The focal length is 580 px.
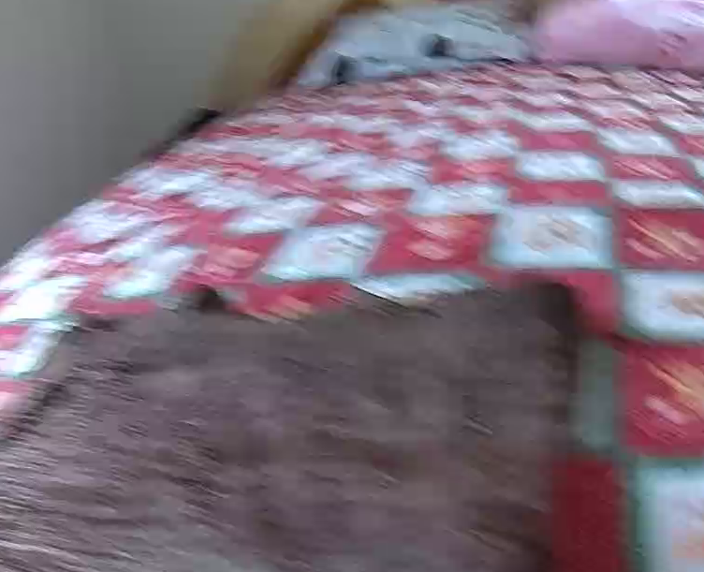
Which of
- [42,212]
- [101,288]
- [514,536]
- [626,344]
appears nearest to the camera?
[514,536]

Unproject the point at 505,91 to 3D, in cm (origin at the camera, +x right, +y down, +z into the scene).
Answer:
(26.0, -37.6, 101.4)

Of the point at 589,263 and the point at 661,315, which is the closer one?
the point at 661,315

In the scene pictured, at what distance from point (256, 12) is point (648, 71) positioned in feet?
4.246

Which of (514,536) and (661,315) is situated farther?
(661,315)

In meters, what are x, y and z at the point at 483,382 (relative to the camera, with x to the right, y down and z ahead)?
(0.061, 0.044, 0.257)

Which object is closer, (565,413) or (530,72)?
(565,413)

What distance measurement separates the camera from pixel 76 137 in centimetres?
191.5

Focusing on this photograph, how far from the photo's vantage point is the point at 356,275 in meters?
0.439

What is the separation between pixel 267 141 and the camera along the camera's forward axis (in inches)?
40.97

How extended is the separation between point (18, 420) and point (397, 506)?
325 millimetres

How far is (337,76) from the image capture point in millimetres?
1531

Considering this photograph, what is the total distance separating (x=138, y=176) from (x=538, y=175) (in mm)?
877

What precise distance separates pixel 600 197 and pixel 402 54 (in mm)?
1097

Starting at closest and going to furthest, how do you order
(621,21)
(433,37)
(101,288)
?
(101,288) < (621,21) < (433,37)

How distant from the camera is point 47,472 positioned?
12.48 inches

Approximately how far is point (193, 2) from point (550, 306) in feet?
6.718

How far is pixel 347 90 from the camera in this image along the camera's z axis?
4.529 feet

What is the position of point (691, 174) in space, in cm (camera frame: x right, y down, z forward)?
(33.4, -13.4, 51.4)

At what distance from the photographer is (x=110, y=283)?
1.913 feet

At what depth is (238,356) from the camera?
347mm

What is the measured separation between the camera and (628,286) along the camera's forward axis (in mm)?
345

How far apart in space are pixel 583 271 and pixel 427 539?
247mm
